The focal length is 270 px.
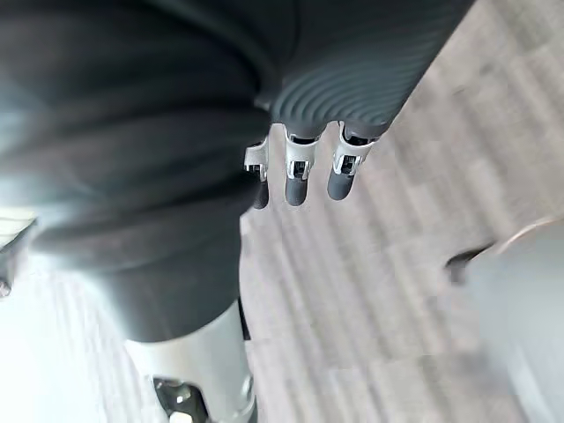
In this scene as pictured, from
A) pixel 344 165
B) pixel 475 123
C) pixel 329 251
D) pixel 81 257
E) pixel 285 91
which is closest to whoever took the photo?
pixel 81 257

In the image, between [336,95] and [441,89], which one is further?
[441,89]

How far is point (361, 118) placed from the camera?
0.097m

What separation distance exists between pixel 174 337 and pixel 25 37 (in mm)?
61

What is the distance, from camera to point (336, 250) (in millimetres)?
604

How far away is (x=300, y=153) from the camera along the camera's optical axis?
5.91 inches

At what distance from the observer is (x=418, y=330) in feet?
1.703

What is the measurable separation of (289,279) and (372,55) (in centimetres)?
62.8

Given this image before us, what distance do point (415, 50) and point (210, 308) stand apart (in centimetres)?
8.5

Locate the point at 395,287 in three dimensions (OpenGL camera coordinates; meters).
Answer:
(0.242, -0.131, -0.539)

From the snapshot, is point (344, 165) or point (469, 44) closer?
point (344, 165)

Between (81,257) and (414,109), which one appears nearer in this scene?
(81,257)

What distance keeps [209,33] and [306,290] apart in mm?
634

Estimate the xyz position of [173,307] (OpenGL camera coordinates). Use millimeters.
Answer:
(-24, -19, -61)

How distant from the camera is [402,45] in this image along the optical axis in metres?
0.066

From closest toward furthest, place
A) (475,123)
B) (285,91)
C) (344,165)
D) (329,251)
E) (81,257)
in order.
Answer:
(81,257) < (285,91) < (344,165) < (475,123) < (329,251)

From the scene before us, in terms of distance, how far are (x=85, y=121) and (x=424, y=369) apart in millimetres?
644

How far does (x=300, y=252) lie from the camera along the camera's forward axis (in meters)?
0.652

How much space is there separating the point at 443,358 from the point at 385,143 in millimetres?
430

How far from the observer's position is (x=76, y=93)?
0.134 ft

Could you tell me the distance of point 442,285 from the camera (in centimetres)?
49.7

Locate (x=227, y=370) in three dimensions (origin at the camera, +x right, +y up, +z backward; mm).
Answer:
(-13, -40, -73)

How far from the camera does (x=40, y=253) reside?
5.3cm
